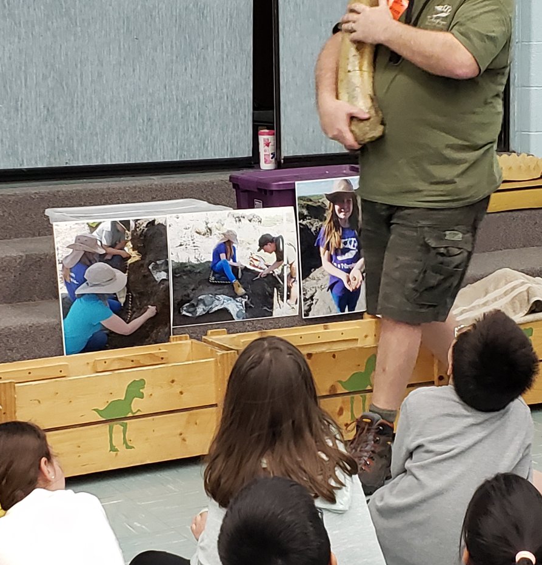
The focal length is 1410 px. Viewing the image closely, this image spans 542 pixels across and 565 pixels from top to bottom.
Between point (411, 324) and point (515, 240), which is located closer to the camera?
point (411, 324)

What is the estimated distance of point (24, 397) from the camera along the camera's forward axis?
13.0ft

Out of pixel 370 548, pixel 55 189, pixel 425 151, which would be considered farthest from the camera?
pixel 55 189

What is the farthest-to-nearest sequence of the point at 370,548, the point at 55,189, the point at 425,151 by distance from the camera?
the point at 55,189 → the point at 425,151 → the point at 370,548

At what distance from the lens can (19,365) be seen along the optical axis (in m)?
4.09

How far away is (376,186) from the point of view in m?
4.11

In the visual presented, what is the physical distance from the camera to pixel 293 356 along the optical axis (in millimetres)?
2749

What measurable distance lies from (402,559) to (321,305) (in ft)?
5.16

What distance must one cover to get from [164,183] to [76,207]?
0.68m

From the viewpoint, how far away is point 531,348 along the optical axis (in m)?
3.06

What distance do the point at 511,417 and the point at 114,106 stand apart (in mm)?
2990

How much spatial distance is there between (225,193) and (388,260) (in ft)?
5.30

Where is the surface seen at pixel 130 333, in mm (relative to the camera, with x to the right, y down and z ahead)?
(-435, 157, 4401)

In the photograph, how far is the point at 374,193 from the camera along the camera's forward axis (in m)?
4.12

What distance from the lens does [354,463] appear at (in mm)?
2781

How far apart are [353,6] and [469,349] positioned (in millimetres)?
1298

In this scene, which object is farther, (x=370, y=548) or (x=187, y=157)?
(x=187, y=157)

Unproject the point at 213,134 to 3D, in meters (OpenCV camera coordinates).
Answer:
(-0.24, -0.62, 5.98)

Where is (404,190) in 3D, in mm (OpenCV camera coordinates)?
(380, -262, 4036)

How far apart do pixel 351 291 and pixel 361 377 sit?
40cm

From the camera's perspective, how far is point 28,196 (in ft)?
17.4

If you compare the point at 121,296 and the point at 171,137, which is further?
the point at 171,137

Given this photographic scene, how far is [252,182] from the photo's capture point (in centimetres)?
494
